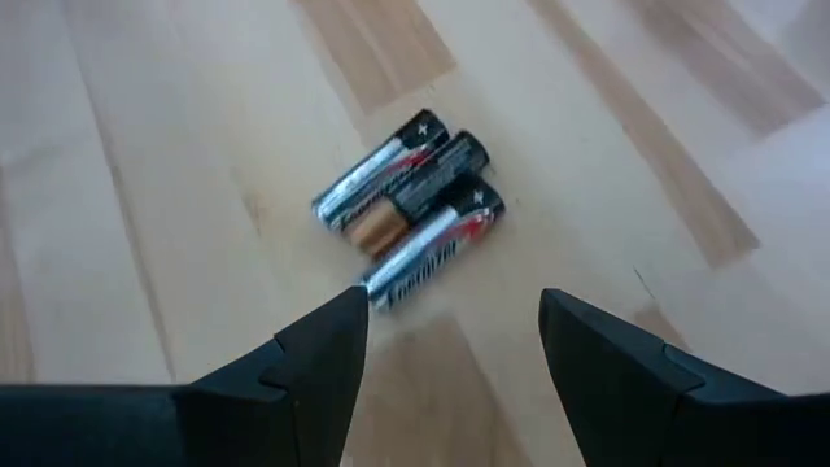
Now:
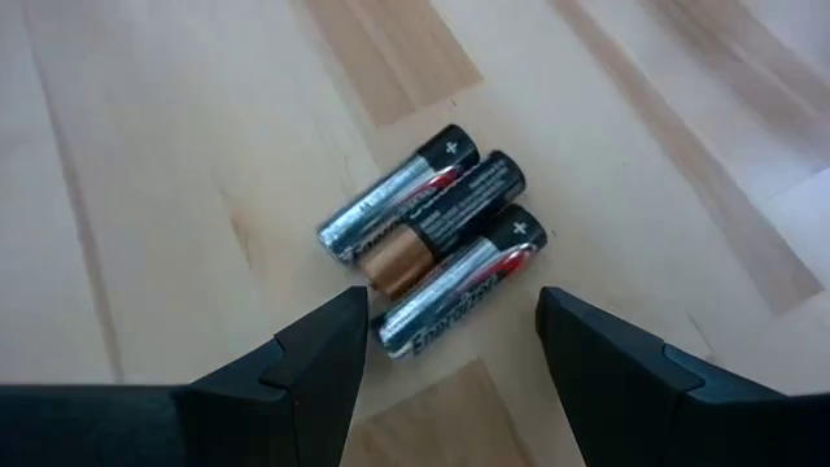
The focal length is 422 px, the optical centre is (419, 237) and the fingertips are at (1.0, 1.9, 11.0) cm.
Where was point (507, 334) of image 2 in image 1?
[473, 290]
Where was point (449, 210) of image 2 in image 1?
[420, 184]
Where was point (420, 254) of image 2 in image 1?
[397, 222]
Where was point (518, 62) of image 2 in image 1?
[490, 48]
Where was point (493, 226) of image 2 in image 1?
[457, 196]
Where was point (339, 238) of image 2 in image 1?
[329, 210]
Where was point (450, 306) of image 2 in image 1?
[420, 265]
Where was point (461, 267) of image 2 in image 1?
[430, 232]
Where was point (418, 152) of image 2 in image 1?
[395, 135]
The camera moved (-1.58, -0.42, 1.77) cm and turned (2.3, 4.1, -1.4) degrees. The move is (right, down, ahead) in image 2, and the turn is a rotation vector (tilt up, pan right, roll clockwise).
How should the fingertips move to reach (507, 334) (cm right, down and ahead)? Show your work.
Same point in image 1: (473, 290)
Lens distortion: small
With the camera's turn undone = (473, 290) rotated by (-2.3, -4.1, 1.4) degrees = (441, 308)
Parallax in x = 441 - 507 = -66 px
Pixels from centre = 441 - 419 = 22 px
Depth = (focal length · move right - pixels from centre · move ahead) / parallax = (422 · (-1.58) - 22 · 1.77) / (-66) = (-666.76 - 38.94) / (-66) = -705.7 / (-66) = 10.7 cm
Right of the camera = (x - centre x) · depth / focal length = (507 - 419) · 10.7 / 422 = 2.2 cm
Down from the camera = (y - centre y) · depth / focal length = (334 - 237) · 10.7 / 422 = 2.5 cm
From the fingertips = (right, down, depth) - fingertips = (2.2, 2.5, 10.7) - (1.0, 1.9, 11.0) = (1.2, 0.6, -0.3) cm
Is that point where the fingertips would close? yes
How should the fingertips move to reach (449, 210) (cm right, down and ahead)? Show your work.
Same point in image 1: (420, 184)
Lens distortion: small
With the camera's turn undone = (420, 184) rotated by (-2.3, -4.1, 1.4) degrees = (391, 201)
Parallax in x = 391 - 449 = -58 px
Pixels from centre = 391 - 419 = -28 px
Depth = (focal length · move right - pixels from centre · move ahead) / parallax = (422 · (-1.58) - (-28) · 1.77) / (-58) = (-666.76 - (-49.56)) / (-58) = -617.2 / (-58) = 10.6 cm
Right of the camera = (x - centre x) · depth / focal length = (449 - 419) · 10.6 / 422 = 0.8 cm
Down from the camera = (y - centre y) · depth / focal length = (210 - 237) · 10.6 / 422 = -0.7 cm
From the fingertips = (right, down, depth) - fingertips = (0.8, -0.7, 10.6) - (1.0, 1.9, 11.0) = (-0.2, -2.6, -0.4) cm
Is that point where the fingertips would close? no
